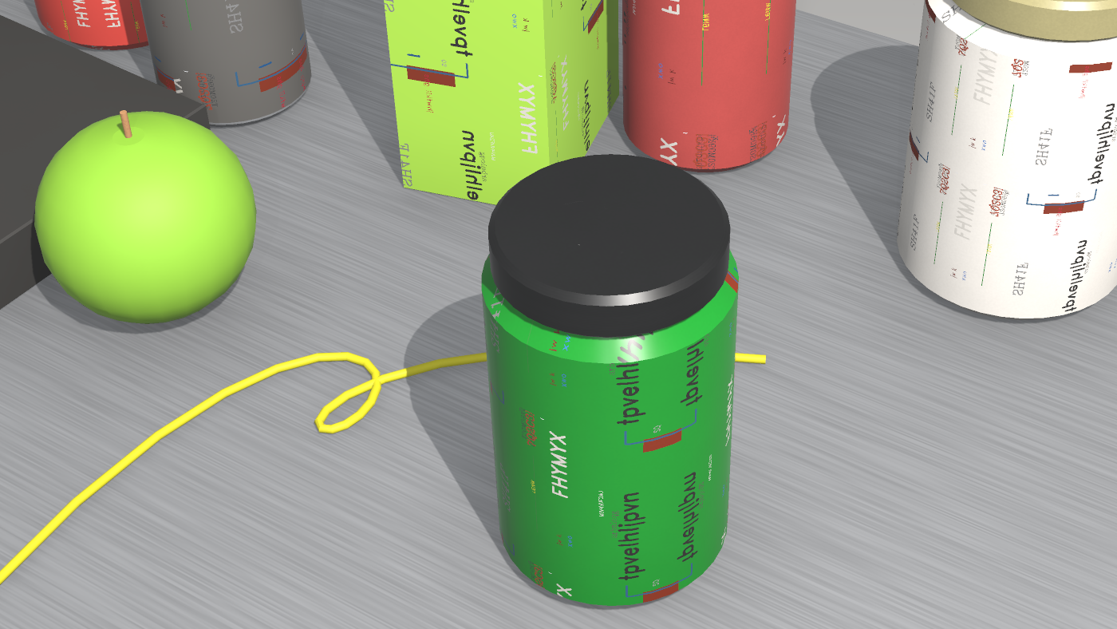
Where along the depth axis is the surface at (62, 278), counting from the camera?
0.648 m

Where along the depth axis is the surface at (383, 77), counting from the camera?
0.799 m

Where along the depth axis is the surface at (510, 203), counting from the camera?
0.518 m

Where along the depth axis is the surface at (732, 384), counting from the camera?
0.540 m

Where along the depth axis is the surface at (459, 89), counting from the camera?
0.695 m

Where along the depth axis is the jar at (611, 376), counting from the camera?
0.499 m

